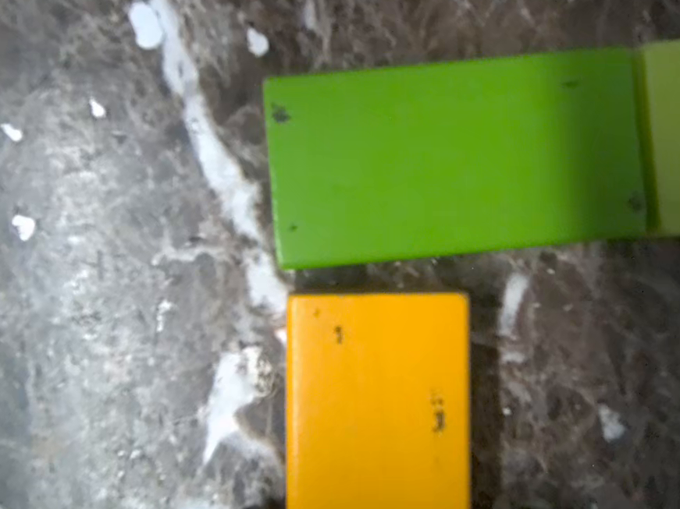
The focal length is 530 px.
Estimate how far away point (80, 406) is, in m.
0.10
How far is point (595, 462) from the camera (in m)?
0.10
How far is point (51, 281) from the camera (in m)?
0.10
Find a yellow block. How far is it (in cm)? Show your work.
Pixel: (379, 425)
Endpoints: (286, 490), (468, 490)
Apparent size = 468 - 286 = 182 px
True size ≈ 2.9 cm
Depth = focal length * true size / apparent size = 530 * 2.9 / 182 = 8.4 cm
